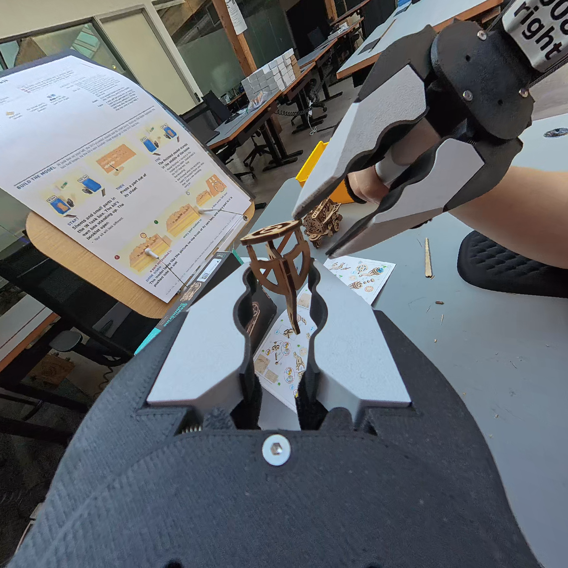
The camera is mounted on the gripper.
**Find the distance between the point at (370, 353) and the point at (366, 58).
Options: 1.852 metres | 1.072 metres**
1.852 metres

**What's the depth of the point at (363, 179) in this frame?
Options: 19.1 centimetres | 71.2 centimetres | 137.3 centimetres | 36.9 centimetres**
19.1 centimetres

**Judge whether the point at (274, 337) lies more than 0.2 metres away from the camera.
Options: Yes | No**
Yes

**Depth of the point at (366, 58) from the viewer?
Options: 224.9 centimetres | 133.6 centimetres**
133.6 centimetres

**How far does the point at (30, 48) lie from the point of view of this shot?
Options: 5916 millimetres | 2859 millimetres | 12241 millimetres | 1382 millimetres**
2859 millimetres

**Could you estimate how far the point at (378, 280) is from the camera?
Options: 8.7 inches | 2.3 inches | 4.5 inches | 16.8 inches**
16.8 inches

